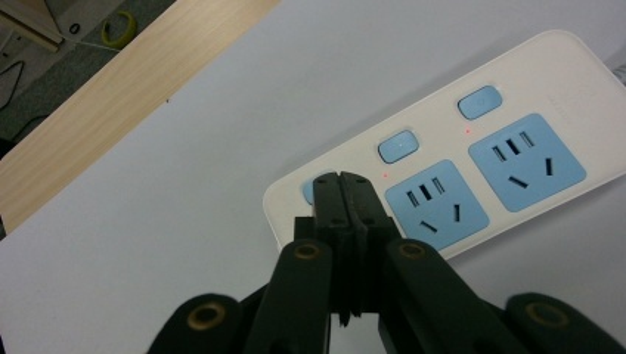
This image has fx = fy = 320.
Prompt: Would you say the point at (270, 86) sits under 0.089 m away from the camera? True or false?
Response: False.

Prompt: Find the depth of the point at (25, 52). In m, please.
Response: Maybe 1.526 m.

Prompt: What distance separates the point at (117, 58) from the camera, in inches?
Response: I'd say 11.6 in.

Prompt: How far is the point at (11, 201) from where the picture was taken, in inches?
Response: Around 11.4 in.

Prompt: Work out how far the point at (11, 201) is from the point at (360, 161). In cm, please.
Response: Approximately 32.8 cm.

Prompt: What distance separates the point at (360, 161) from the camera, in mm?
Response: I'd say 157 mm.

